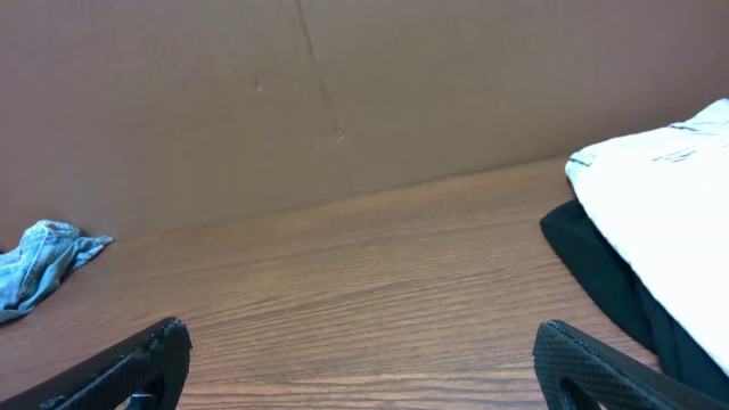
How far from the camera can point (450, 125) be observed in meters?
0.58

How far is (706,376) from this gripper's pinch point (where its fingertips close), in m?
0.26

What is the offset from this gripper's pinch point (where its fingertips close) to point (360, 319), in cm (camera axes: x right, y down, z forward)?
(0.0, 8.3, 28.0)

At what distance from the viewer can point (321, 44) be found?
0.54 m

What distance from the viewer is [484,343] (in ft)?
1.01

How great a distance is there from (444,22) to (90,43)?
21.22 inches

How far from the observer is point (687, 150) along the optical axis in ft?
1.35

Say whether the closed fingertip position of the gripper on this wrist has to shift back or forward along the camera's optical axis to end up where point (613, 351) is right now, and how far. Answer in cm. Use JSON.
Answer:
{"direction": "back", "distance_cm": 2.3}

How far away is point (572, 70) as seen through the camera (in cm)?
52.6

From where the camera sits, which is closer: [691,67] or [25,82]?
[691,67]

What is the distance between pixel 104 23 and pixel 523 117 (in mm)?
651

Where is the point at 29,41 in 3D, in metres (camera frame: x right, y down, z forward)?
(-0.520, -0.254, 0.575)

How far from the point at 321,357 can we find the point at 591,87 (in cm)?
52.4

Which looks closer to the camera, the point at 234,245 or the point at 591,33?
the point at 591,33

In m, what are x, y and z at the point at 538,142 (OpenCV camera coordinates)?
(0.281, -0.096, 0.583)

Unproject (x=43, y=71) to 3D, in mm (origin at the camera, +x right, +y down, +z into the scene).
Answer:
(-518, -216, 598)

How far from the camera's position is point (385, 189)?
0.65m

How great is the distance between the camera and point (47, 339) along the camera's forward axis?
49.6 cm

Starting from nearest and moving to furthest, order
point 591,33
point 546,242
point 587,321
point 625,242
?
1. point 587,321
2. point 625,242
3. point 546,242
4. point 591,33

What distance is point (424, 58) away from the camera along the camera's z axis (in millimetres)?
534

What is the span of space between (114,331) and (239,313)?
180 mm

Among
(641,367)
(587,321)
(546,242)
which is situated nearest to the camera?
(641,367)

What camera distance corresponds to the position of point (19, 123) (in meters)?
0.65

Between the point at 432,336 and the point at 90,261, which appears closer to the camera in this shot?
the point at 432,336

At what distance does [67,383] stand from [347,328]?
32.4cm

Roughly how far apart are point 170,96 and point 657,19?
718 mm

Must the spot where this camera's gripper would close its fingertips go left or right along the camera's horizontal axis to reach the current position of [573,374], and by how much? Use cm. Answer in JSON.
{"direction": "right", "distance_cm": 4.6}
